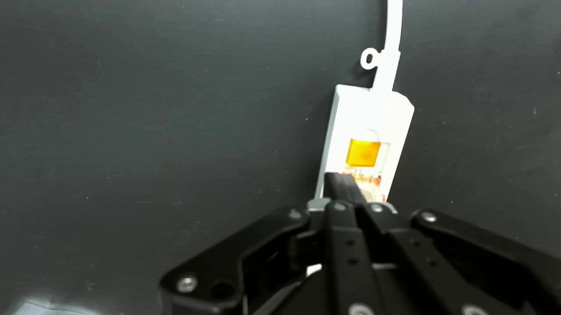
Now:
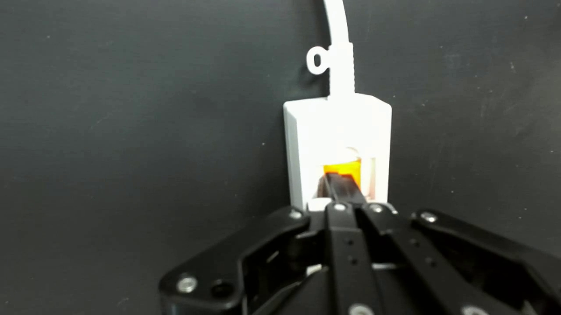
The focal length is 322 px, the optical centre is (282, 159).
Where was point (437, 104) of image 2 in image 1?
[458, 124]
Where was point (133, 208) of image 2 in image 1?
[205, 130]
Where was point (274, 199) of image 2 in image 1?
[305, 157]
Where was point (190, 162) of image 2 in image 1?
[254, 109]
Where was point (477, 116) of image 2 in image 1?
[491, 144]
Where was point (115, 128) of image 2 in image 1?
[211, 69]
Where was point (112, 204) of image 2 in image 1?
[192, 123]
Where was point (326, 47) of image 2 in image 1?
[379, 50]
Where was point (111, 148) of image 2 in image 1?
[204, 82]
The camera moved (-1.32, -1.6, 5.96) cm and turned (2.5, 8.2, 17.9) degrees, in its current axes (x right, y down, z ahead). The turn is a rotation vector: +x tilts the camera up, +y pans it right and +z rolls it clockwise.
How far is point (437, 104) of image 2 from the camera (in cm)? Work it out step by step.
Match in image 1: (458, 124)
Lens distortion: small
With the camera's turn undone = (458, 124) rotated by (-2.5, -8.2, -17.9) degrees = (386, 98)
Parallax in x = 386 − 437 = -51 px
Pixels from centre = 386 − 282 = 104 px
Depth = (focal length × move right − pixels from centre × move ahead) / parallax = (322 × (-1.32) − 104 × 5.96) / (-51) = (-425.04 − 619.84) / (-51) = -1044.88 / (-51) = 20.5 cm
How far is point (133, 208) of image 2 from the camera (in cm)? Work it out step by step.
Match in image 1: (205, 130)
Lens distortion: small
With the camera's turn undone = (205, 130) rotated by (-2.5, -8.2, -17.9) degrees = (152, 176)
Parallax in y = 176 − 208 = -32 px
Pixels from centre = 176 − 159 = 17 px
Depth = (focal length × move down − pixels from centre × move ahead) / parallax = (322 × (-1.6) − 17 × 5.96) / (-32) = (-515.2 − 101.32) / (-32) = -616.52 / (-32) = 19.3 cm
